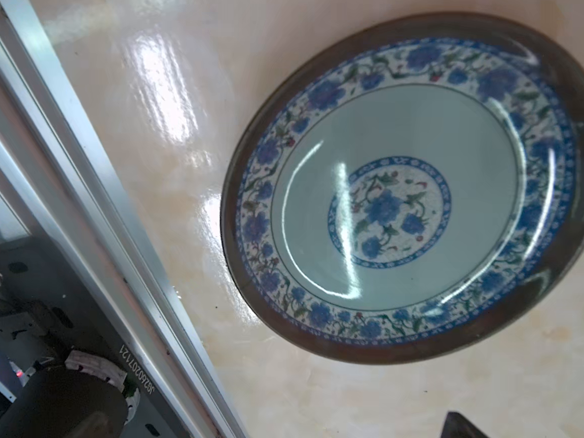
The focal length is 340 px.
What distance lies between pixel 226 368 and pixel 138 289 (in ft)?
0.25

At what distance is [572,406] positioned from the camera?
9.00 inches

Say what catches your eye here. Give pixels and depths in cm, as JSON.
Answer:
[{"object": "grey mount plate", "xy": [50, 295], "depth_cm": 17.0}]

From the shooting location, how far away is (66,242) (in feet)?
0.54

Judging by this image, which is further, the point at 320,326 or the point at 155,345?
the point at 155,345

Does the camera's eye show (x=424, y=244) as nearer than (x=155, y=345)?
Yes

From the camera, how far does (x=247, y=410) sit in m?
0.23

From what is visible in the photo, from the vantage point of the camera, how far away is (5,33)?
124mm

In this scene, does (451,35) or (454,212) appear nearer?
(451,35)

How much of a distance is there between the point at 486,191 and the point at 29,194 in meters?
0.20

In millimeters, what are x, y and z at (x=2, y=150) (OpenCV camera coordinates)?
(-127, -28, 143)

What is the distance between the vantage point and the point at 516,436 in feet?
0.81

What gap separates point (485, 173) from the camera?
0.473 ft

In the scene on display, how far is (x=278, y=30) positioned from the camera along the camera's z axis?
12.0cm

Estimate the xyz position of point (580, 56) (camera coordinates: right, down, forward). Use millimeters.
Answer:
(102, -53, 128)

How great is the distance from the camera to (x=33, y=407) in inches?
6.61

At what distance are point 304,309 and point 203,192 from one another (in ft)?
0.25

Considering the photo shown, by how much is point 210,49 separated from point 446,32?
0.256 ft
